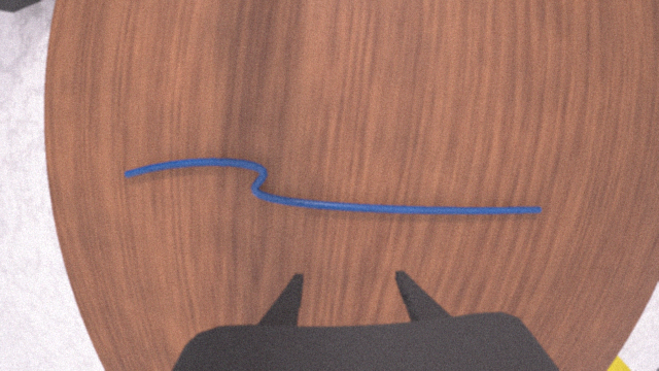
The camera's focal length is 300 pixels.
3D dist point (x=470, y=96) to point (x=258, y=275) - 23.4 cm
3D dist point (x=340, y=12) to point (x=510, y=2) - 14.9 cm
3D dist point (x=18, y=188) to point (x=354, y=262) - 171.6 cm
depth order point (x=18, y=188) vs point (x=470, y=96) - farther - Point (x=18, y=188)
viewer distance to point (x=59, y=334) - 116.7 cm
distance from camera to point (x=258, y=275) - 25.3 cm
sensor-to-point (x=510, y=2) distance - 19.0 cm
depth reading for point (x=354, y=262) - 25.0 cm
